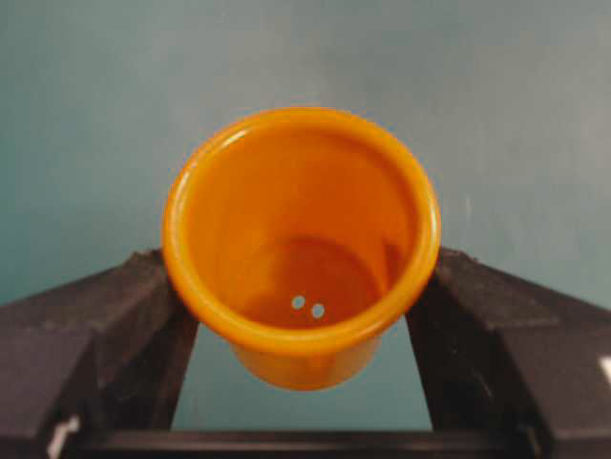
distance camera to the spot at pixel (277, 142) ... 5.3 inches.
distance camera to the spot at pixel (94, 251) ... 8.9 inches.
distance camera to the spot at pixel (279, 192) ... 5.9 inches.
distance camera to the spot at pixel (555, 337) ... 3.1 inches.
